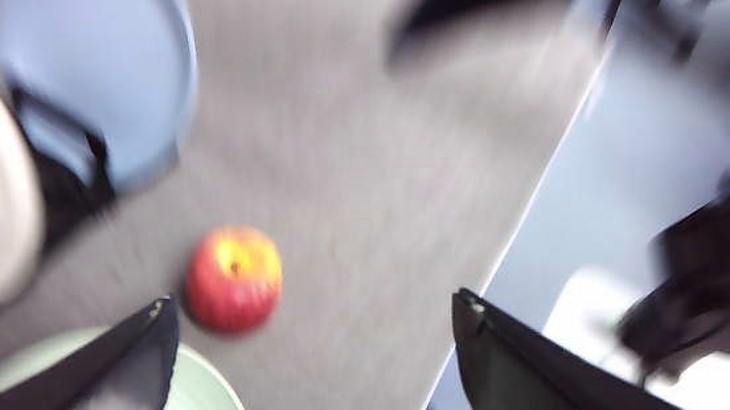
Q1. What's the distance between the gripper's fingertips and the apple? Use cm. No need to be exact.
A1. roughly 30 cm

